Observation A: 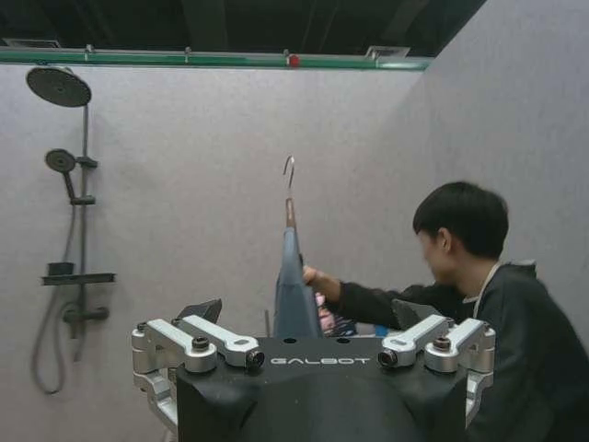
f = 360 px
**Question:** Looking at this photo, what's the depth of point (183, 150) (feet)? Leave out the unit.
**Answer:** 6.0

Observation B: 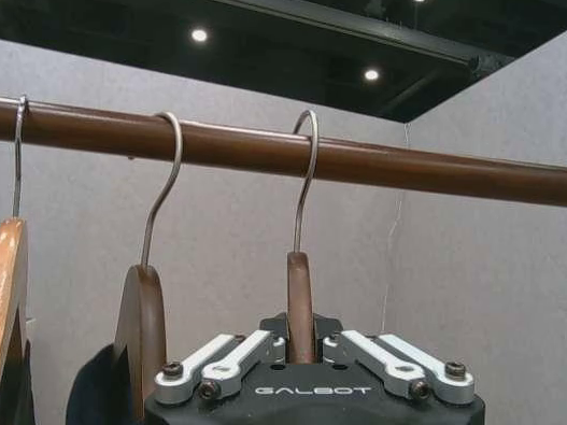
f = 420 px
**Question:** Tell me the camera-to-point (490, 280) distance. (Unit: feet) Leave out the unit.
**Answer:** 4.1

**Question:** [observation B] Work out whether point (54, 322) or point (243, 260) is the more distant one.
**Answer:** point (243, 260)

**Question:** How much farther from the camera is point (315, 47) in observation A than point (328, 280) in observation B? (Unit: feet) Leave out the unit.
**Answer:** 10.6

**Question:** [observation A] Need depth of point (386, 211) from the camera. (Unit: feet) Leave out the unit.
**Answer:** 6.4

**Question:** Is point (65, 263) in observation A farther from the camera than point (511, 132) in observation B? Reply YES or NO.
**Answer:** YES

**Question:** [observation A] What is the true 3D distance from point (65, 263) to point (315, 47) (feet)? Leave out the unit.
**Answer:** 14.4

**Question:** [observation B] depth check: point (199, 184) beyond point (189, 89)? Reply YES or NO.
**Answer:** YES

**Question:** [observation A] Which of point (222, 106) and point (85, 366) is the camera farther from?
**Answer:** point (222, 106)

